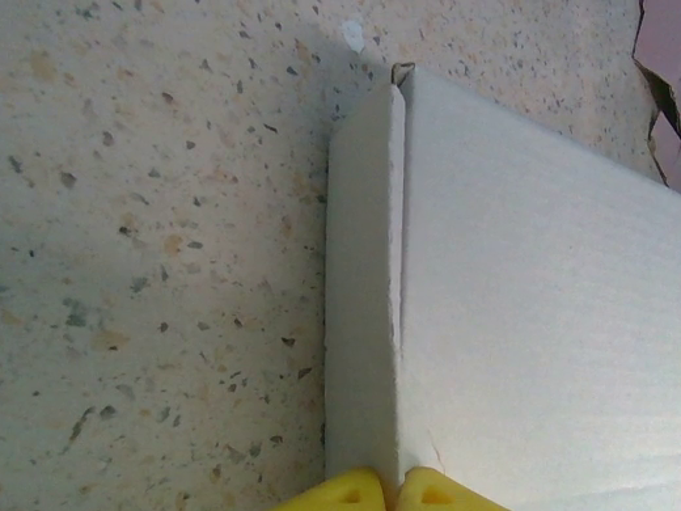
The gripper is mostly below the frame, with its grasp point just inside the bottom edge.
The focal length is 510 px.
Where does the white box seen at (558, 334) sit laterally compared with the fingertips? My estimate is 3.9 cm to the right.
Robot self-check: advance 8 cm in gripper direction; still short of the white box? no
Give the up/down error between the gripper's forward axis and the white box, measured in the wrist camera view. I'd say 1.5 cm up.
